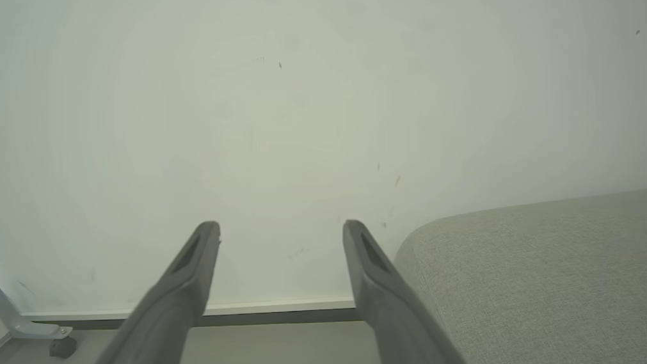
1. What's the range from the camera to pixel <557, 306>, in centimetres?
Approximately 28.5 centimetres.
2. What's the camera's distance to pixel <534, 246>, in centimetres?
That's 36.8 centimetres.
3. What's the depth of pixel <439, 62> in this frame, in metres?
Roughly 0.537 metres from the viewpoint.
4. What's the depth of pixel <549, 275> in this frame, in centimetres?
That's 32.1 centimetres.
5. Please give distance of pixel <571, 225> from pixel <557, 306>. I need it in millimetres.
Roughly 148 millimetres in a straight line.
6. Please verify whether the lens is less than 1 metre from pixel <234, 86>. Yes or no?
Yes.
